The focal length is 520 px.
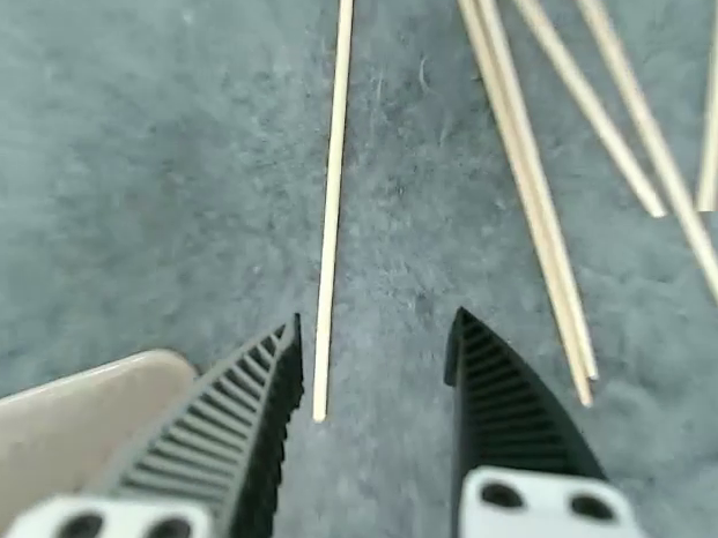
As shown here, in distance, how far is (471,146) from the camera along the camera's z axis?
0.216 m

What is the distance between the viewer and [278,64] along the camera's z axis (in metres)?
0.223

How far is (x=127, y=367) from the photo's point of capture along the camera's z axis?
214 millimetres

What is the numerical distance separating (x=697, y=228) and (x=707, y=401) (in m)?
0.071

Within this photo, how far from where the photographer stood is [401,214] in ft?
0.724

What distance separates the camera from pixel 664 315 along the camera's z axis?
0.212 metres

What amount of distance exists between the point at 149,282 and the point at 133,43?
0.105 meters

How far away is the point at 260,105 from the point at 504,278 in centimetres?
12.7

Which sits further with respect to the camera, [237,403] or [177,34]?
[177,34]

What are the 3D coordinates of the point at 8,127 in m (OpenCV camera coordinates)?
(-0.157, -0.063, 0.233)

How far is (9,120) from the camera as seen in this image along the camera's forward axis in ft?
0.765

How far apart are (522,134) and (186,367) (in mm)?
173

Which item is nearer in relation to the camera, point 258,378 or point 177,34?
point 258,378

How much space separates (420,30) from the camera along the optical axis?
214mm

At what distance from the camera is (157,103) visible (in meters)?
0.228

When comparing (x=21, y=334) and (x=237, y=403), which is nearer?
(x=237, y=403)

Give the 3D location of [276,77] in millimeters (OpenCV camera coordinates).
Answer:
(-35, -82, 223)

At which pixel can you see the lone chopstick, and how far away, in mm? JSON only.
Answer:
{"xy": [331, 197], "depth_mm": 223}
